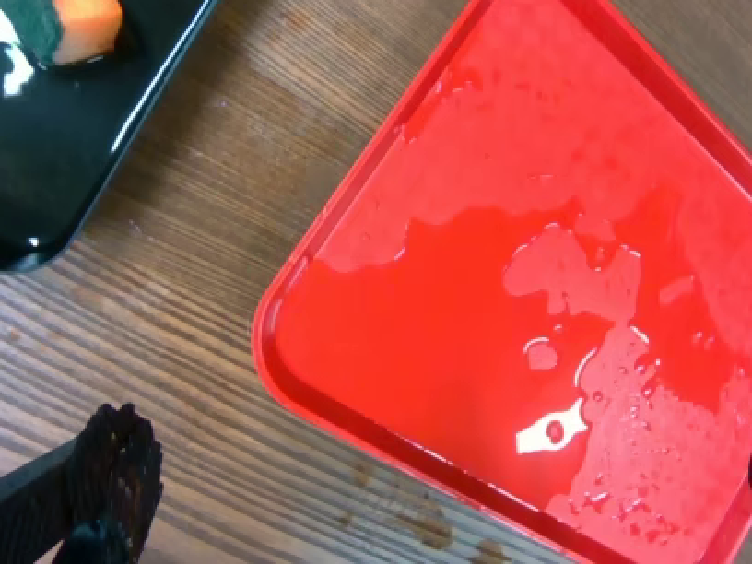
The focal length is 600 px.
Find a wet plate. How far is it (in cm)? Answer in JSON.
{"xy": [561, 293], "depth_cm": 38.4}
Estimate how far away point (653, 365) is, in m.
0.420
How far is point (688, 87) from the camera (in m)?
0.392
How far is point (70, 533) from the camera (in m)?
0.075
